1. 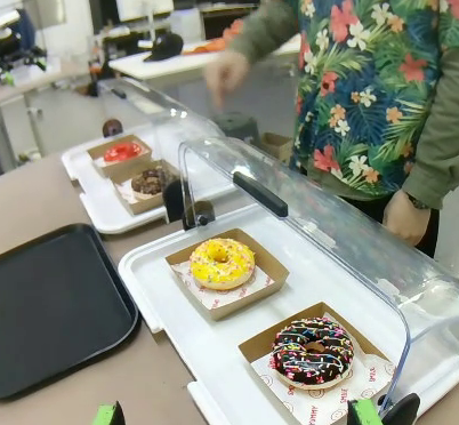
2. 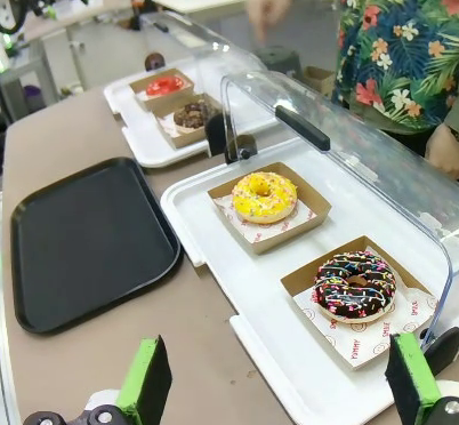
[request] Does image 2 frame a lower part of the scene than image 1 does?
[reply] yes
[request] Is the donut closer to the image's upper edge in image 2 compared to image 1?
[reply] yes
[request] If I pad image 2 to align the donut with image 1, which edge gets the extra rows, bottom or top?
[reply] top
